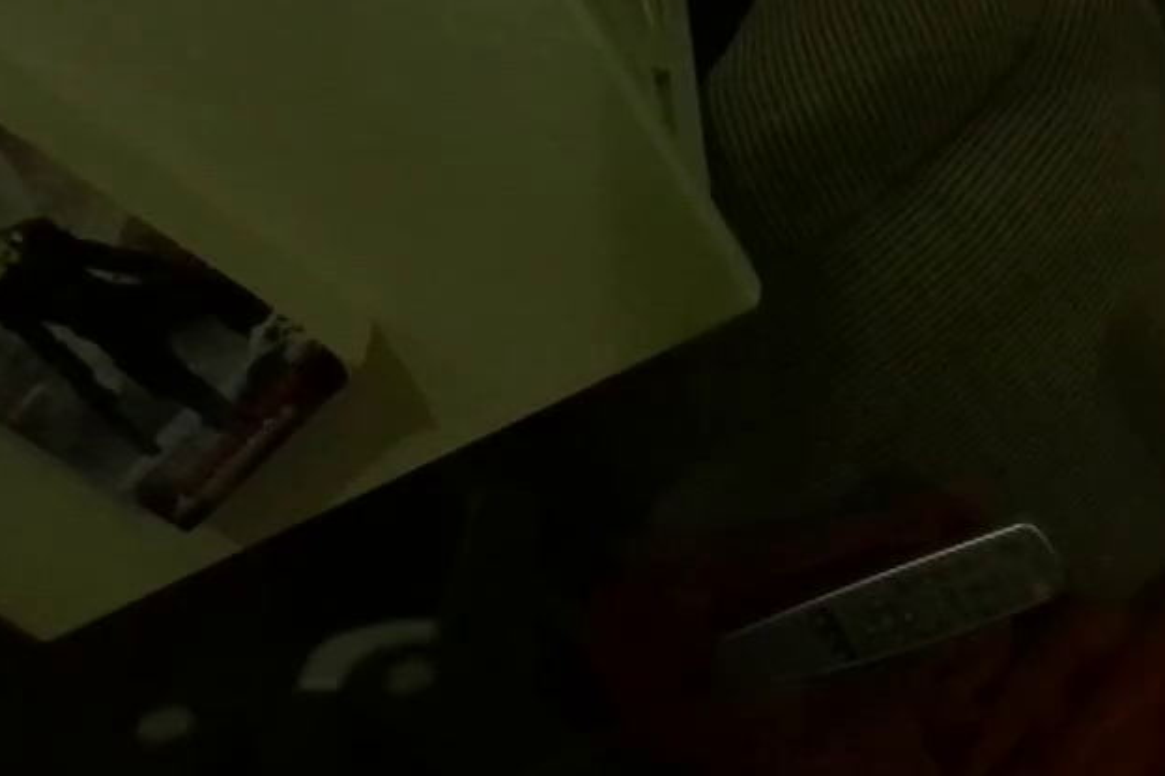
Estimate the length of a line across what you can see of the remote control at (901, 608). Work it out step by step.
Actual size ≈ 16.2 cm
Endpoints: (726, 668), (1057, 555)
Size in pixels = √((1057 − 726)² + (668 − 555)²) = 350 px
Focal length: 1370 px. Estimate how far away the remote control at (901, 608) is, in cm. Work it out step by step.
Distance = focal length × actual size ÷ size in pixels = 1370 × 16.2 ÷ 350 = 63.4 cm
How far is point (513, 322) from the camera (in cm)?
48.2
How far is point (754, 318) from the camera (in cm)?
58.8
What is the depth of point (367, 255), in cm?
46.6
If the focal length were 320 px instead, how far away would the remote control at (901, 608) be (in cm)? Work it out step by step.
Distance = focal length × actual size ÷ size in pixels = 320 × 16.2 ÷ 350 = 14.8 cm
